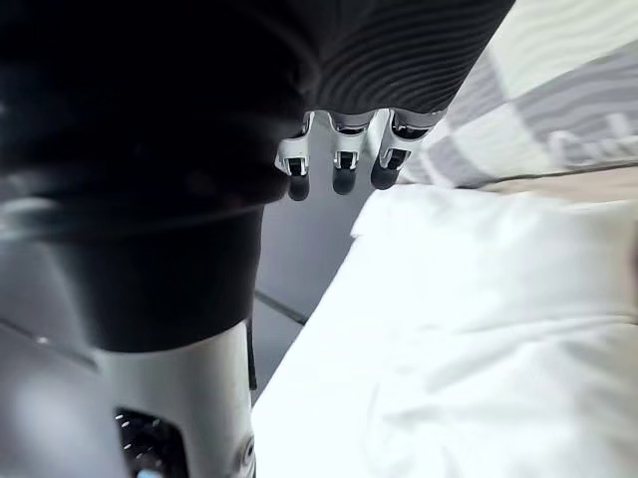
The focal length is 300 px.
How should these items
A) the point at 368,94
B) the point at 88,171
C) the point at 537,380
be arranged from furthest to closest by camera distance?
the point at 537,380 > the point at 368,94 > the point at 88,171

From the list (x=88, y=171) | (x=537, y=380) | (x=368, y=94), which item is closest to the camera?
(x=88, y=171)

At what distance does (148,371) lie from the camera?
57 millimetres

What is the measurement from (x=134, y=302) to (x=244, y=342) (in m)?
0.02

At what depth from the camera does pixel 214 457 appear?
65 mm

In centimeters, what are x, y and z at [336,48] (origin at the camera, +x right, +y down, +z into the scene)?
(0.5, -4.5, 6.6)

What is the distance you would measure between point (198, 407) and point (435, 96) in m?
0.10

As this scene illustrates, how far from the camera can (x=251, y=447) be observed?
0.08 metres

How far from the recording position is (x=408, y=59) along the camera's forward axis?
72 millimetres

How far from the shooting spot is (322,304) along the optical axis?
3.388 feet

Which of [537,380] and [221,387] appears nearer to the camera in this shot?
[221,387]

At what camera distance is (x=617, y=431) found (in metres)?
0.15

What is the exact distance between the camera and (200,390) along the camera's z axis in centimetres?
6.0

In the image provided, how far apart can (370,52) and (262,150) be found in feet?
0.12

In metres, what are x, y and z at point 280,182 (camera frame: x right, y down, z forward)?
(-0.007, -0.015, 0.065)

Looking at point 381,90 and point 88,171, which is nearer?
point 88,171

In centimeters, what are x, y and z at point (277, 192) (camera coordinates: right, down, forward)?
(-0.7, -1.3, 6.5)

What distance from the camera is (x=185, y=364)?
5.8 cm

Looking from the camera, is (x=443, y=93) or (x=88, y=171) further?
(x=443, y=93)

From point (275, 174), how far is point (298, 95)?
18 millimetres

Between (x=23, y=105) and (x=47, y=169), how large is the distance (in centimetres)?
1.0

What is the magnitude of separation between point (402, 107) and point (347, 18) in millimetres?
31

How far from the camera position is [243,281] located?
64mm
